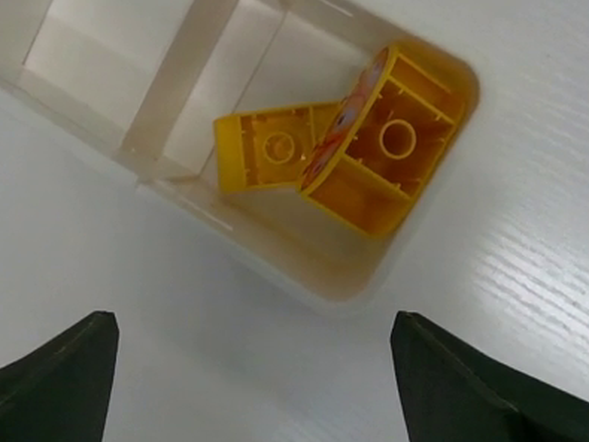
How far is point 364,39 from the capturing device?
0.761ft

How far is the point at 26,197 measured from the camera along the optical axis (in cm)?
29.0

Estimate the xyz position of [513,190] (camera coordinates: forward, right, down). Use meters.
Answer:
(0.240, 0.088, -0.012)

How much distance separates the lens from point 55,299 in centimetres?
28.8

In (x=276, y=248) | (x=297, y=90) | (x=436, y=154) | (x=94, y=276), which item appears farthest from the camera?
(x=94, y=276)

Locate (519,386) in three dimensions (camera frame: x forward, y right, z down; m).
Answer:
(0.095, 0.036, 0.026)

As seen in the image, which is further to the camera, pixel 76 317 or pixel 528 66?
pixel 76 317

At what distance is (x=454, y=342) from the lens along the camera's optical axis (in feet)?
0.388

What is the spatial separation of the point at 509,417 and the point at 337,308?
11.7cm

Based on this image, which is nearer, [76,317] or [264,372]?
[264,372]

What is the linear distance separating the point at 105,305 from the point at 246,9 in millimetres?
154

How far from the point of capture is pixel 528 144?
23.9 cm

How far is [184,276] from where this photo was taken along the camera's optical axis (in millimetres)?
273

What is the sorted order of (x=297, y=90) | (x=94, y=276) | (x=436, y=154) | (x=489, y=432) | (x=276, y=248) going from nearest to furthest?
(x=489, y=432), (x=436, y=154), (x=276, y=248), (x=297, y=90), (x=94, y=276)

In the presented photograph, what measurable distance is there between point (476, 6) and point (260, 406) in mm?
195

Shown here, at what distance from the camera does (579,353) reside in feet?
0.774

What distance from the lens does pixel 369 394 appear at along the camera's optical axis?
0.838ft

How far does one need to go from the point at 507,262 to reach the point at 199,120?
146mm

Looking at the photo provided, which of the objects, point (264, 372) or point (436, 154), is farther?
point (264, 372)

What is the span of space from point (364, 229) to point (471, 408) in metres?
0.122

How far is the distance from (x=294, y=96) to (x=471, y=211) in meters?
0.089

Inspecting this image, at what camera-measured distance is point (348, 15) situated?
0.214 m

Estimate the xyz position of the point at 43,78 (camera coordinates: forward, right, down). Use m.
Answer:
(0.281, -0.122, -0.069)
